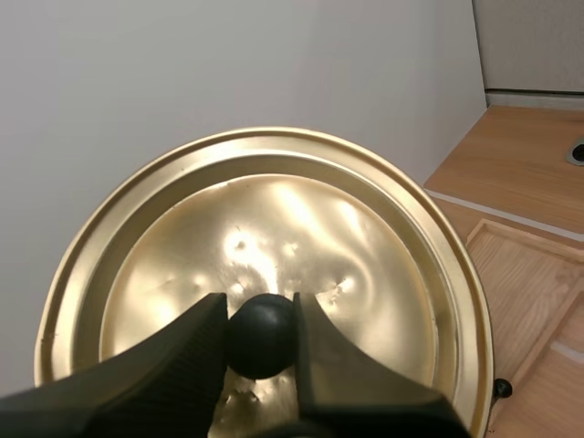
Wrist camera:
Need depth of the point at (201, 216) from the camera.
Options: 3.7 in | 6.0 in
6.0 in
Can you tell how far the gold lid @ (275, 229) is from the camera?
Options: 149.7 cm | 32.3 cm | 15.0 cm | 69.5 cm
15.0 cm
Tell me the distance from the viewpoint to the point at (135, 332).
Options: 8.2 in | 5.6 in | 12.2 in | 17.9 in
5.6 in
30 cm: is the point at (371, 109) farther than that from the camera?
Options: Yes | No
Yes
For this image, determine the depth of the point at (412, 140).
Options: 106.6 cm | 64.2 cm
64.2 cm
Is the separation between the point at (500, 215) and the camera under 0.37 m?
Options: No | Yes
No
